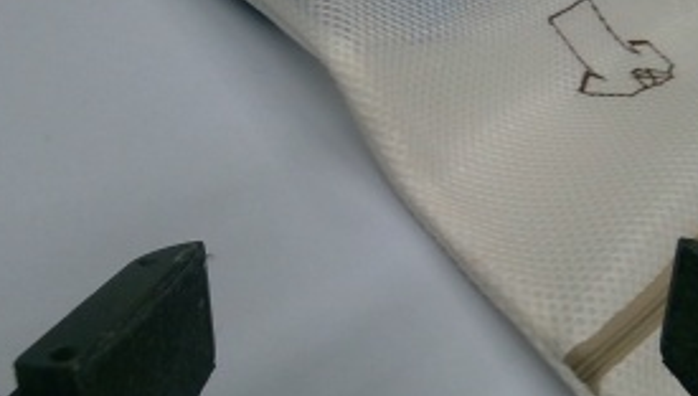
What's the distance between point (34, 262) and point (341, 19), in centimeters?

The distance is about 14.3 cm.

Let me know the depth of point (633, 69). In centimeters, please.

It's roughly 26.3 cm from the lens.

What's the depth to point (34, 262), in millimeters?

Point (34, 262) sits about 178 mm away.

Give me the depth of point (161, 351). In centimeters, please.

That's 7.9 cm.

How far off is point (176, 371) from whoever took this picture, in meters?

0.084 m or so.

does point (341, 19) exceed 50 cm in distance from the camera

no

